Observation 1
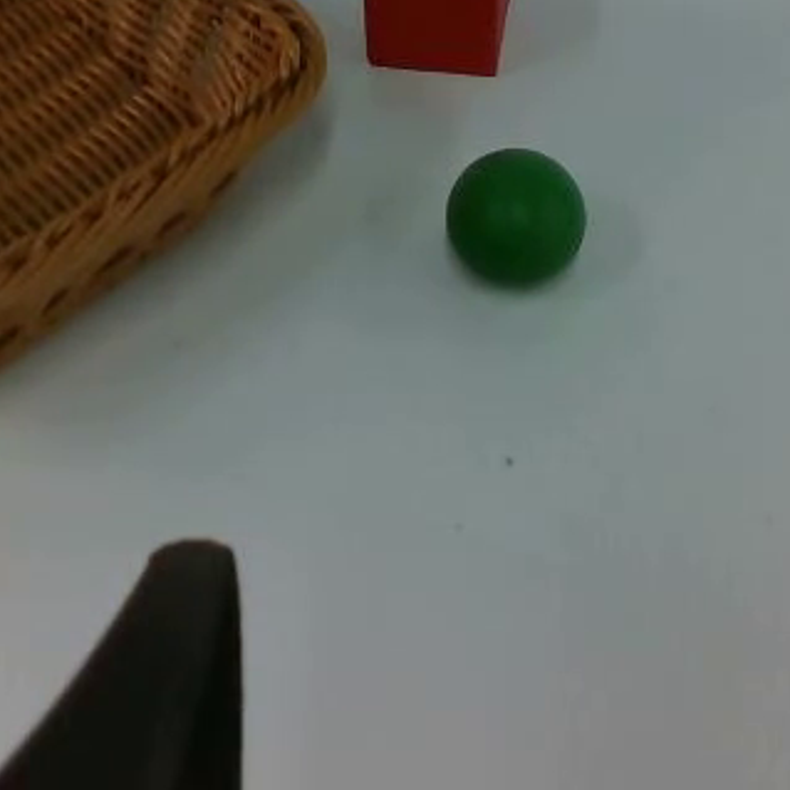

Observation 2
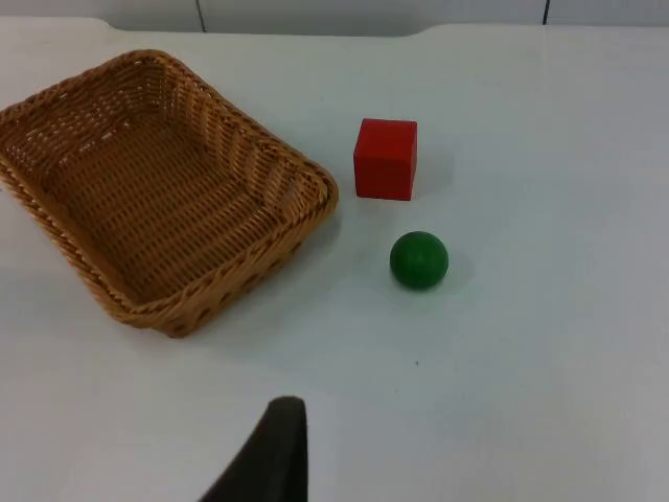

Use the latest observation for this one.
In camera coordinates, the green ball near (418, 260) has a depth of 46 cm.
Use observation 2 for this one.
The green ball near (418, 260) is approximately 4 cm in width.
